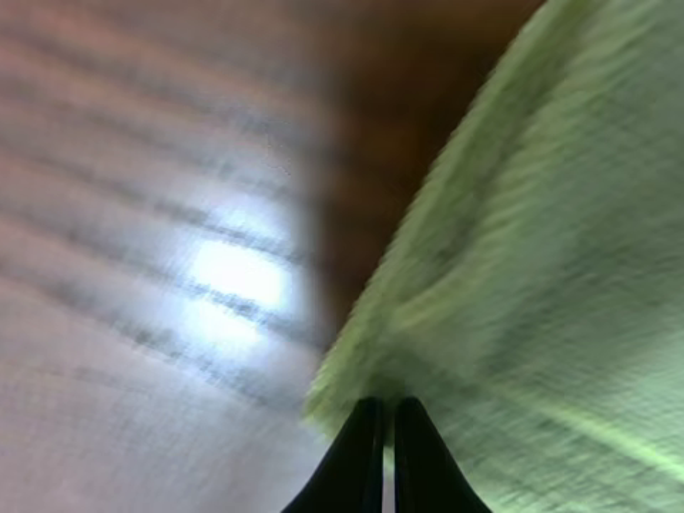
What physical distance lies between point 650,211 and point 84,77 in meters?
0.102

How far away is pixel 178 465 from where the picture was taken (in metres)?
0.117

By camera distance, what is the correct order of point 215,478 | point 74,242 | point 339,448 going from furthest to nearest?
point 215,478, point 74,242, point 339,448

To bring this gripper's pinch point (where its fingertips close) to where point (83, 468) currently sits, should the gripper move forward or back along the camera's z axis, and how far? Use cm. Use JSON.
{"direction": "forward", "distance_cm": 2.6}

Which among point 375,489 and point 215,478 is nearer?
point 375,489

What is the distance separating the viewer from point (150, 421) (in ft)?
0.369

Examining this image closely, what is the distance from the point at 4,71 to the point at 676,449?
151 millimetres

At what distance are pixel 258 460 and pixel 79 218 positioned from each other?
0.067 m

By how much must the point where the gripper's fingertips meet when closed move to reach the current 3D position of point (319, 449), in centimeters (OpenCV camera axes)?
(-1.3, 1.2, 1.6)

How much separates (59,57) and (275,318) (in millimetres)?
60

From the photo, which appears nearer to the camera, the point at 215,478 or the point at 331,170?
the point at 331,170

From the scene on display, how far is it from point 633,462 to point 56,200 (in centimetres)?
13.2

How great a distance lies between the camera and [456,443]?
0.328ft

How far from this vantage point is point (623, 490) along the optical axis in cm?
10.0

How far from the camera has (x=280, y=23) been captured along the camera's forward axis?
0.251 ft

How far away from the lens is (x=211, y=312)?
9.9 cm

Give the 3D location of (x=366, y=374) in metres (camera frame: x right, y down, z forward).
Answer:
(0.005, 0.024, 0.095)

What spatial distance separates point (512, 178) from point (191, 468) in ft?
0.332

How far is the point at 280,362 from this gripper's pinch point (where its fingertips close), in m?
0.025

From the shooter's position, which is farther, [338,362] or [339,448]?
[338,362]

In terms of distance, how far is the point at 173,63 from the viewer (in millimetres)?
81

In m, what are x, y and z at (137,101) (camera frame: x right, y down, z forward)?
(-0.035, -0.027, 0.084)

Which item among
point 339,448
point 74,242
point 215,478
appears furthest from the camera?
point 215,478

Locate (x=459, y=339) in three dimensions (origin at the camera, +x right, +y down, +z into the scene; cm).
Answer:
(2.3, 1.6, 8.9)

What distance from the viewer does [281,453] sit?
4.42 inches

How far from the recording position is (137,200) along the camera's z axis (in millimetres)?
91

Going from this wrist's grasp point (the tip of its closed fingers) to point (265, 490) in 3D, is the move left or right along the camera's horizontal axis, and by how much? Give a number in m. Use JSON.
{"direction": "left", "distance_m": 0.027}
